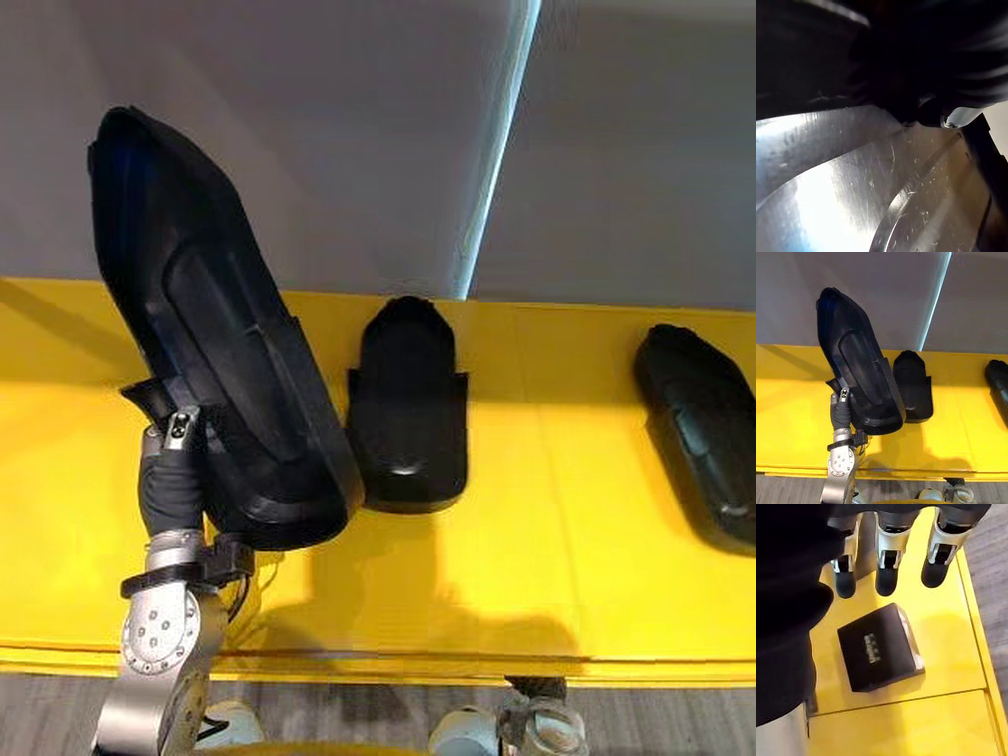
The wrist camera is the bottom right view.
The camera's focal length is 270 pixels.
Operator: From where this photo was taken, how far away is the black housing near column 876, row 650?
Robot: About 41.6 cm.
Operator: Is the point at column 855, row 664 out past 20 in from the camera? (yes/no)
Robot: No
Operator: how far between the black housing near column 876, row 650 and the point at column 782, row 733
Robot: 35.7 cm
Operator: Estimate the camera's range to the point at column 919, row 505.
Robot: Looks like 7.7 cm.
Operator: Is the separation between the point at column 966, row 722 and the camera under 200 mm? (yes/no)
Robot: No
